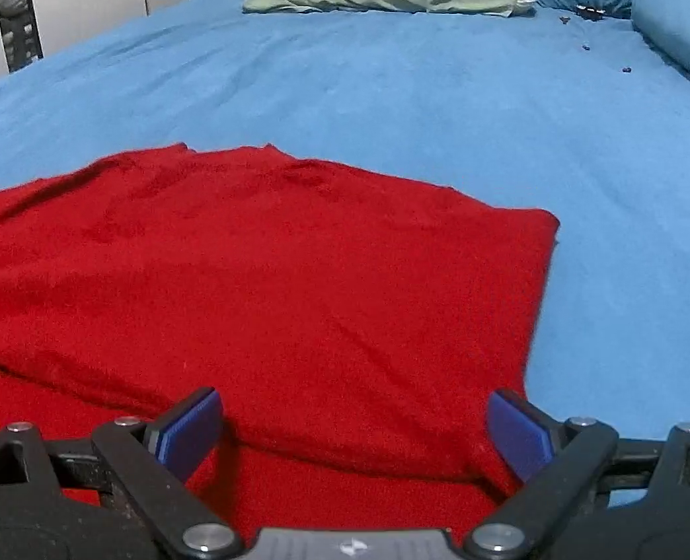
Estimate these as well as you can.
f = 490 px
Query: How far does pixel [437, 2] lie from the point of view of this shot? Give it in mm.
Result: 869 millimeters.
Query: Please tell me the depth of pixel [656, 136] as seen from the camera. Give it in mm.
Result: 334 millimeters.
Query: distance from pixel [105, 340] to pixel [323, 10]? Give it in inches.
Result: 38.3 inches.
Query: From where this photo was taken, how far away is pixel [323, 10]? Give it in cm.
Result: 94.2 centimeters.
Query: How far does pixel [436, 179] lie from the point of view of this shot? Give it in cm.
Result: 27.8 centimeters.
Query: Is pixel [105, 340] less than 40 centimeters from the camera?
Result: Yes.
